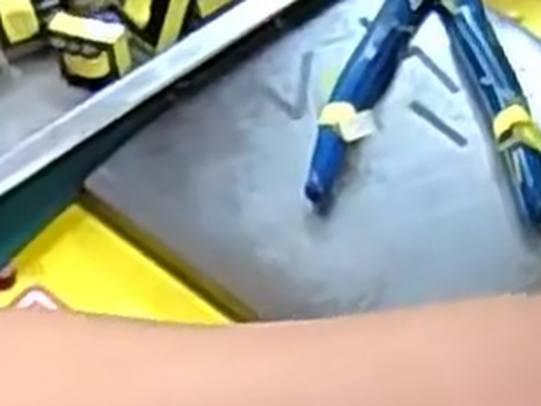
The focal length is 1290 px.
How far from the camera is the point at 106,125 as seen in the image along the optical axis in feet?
1.396

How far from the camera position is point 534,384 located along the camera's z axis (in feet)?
0.908

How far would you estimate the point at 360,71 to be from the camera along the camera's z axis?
432 mm

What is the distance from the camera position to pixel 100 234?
0.433 m

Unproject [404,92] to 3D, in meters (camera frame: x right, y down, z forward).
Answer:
(0.045, -0.037, 0.431)

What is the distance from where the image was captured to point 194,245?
15.95 inches

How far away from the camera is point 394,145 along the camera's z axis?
0.419m

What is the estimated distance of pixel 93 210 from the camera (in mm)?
422

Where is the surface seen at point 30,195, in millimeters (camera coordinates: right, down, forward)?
(-76, -2, 422)

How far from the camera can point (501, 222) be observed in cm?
40.5

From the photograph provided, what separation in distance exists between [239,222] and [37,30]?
0.110m

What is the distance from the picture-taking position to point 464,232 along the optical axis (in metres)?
0.404

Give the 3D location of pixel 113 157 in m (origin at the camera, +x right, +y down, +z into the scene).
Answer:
(-0.051, -0.015, 0.425)

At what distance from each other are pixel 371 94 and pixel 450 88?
0.028 meters
